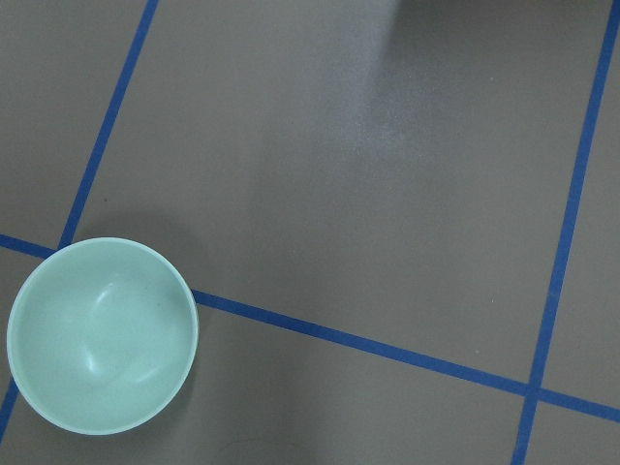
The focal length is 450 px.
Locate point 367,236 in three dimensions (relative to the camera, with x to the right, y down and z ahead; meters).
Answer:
(0.048, 0.005, 0.372)

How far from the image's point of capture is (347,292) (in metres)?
0.37

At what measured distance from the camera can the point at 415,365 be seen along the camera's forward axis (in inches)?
14.13

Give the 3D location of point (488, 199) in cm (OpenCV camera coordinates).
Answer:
(14.9, -2.7, 37.3)

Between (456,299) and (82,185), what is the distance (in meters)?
0.33

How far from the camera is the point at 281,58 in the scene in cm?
39.1

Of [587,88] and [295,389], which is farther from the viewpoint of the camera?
[587,88]

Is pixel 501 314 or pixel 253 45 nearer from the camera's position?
pixel 501 314

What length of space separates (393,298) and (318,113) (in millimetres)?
169

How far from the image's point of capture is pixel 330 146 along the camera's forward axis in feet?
1.25

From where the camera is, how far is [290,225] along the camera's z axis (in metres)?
0.37

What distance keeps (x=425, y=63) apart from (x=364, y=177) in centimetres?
11.5

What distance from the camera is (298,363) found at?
361 mm

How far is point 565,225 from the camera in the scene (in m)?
0.37

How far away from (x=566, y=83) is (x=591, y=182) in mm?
88

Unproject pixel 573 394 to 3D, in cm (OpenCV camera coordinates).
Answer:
(21.0, 13.0, 35.4)

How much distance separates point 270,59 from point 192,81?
0.234 feet

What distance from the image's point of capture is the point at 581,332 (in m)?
0.36

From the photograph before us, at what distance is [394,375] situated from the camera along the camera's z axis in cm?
35.8

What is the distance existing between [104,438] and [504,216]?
371 millimetres

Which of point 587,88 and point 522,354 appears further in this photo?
point 587,88
